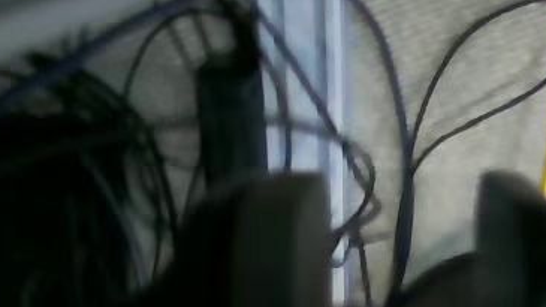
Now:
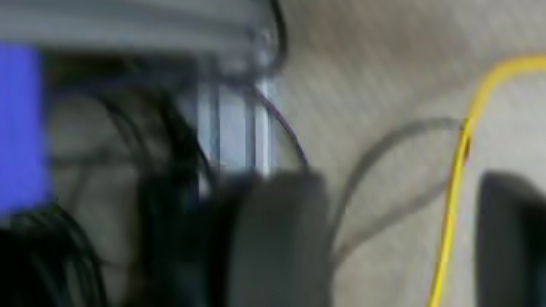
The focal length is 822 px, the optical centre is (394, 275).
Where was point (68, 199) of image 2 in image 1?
[121, 82]
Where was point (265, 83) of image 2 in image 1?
out of view
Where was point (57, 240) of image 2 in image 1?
[111, 132]
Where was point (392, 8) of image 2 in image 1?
out of view
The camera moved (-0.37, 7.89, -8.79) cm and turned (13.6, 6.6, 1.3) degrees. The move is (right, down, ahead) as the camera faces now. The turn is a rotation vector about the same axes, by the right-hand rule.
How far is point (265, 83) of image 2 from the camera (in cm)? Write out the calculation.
Match in image 1: out of view, so can't triangulate
Depth ≈ 71.2 cm
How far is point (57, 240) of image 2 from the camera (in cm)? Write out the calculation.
Match in image 1: (111, 132)
Lens distortion: small
Without the rotation = (111, 132) rotated by (-13.6, -6.6, -1.3) degrees = (3, 334)
Parallax in y = 334 − 240 = 94 px
Pixels from centre = 334 − 275 = 59 px
Depth = (focal length × move down − pixels from centre × move ahead) ÷ parallax = (822 × 7.89 − 59 × (-8.79)) ÷ 94 = (6485.58 − (-518.61)) ÷ 94 = 7004.19 ÷ 94 = 74.5 cm
